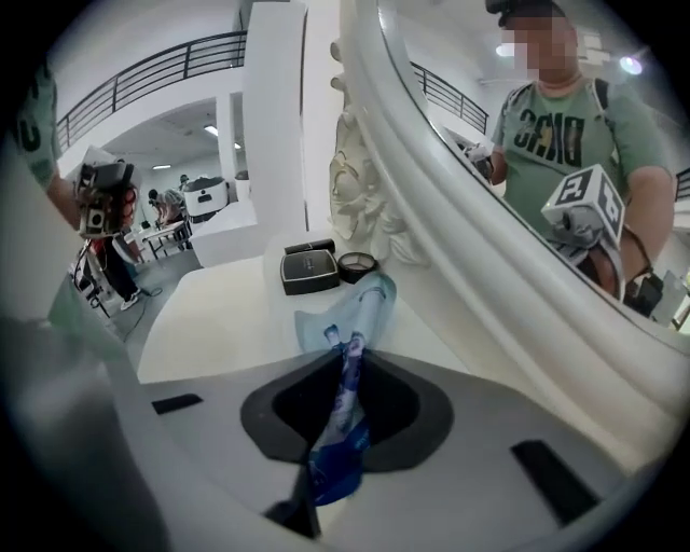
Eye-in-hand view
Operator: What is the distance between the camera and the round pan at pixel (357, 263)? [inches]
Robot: 7.9 in
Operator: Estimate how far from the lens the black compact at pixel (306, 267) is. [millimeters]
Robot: 189 mm
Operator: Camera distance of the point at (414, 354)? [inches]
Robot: 4.3 in
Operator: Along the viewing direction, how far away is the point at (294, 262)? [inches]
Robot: 7.8 in
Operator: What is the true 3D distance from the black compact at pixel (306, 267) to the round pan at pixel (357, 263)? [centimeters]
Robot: 6.2 cm
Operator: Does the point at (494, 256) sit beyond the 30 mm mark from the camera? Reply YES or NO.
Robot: YES
